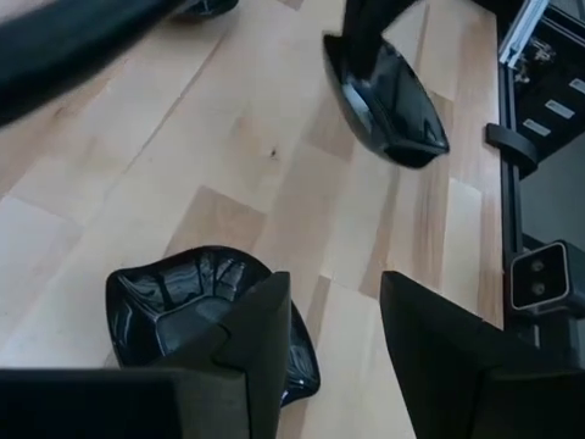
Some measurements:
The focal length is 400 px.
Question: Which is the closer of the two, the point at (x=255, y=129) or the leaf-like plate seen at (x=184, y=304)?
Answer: The leaf-like plate seen at (x=184, y=304)

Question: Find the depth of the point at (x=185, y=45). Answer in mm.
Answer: 313mm

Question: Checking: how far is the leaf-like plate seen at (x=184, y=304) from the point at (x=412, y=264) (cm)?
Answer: 16.1cm

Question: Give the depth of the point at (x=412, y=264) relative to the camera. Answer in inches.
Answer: 11.0in

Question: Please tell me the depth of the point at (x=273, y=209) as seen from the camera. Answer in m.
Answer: 0.265m

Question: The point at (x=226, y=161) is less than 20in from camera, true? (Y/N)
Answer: Y

